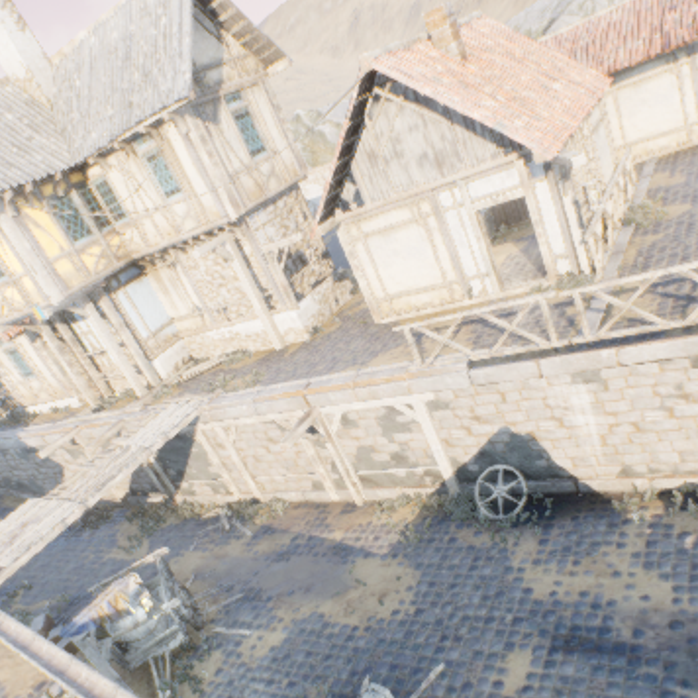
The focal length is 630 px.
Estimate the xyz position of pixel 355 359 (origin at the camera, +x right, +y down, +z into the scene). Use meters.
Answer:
(0.18, 0.34, 15.93)

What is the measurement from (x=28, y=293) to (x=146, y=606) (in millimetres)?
10514

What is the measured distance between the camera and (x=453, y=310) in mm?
16164

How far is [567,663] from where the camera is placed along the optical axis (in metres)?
9.43

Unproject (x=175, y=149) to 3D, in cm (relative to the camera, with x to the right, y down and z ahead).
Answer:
(-457, -516, 1738)

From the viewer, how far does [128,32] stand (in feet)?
59.0

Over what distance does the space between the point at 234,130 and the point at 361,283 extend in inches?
219

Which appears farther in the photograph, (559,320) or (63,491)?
(63,491)

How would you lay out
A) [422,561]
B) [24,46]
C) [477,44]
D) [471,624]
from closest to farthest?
[471,624], [422,561], [477,44], [24,46]

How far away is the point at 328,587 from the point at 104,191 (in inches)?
524

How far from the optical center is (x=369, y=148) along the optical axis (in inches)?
601

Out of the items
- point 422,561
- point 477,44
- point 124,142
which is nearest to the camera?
point 422,561

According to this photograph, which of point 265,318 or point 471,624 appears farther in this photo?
point 265,318

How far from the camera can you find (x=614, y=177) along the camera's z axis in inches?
650

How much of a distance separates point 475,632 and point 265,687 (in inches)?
168

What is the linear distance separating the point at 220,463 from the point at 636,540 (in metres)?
11.4

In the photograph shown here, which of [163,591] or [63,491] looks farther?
[63,491]

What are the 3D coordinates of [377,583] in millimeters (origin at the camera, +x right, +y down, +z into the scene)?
(615, 5051, 12963)

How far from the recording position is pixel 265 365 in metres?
18.6

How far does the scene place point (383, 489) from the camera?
15.5m

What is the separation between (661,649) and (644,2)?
66.9 feet

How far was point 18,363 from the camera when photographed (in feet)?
79.5

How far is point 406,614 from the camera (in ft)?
38.7
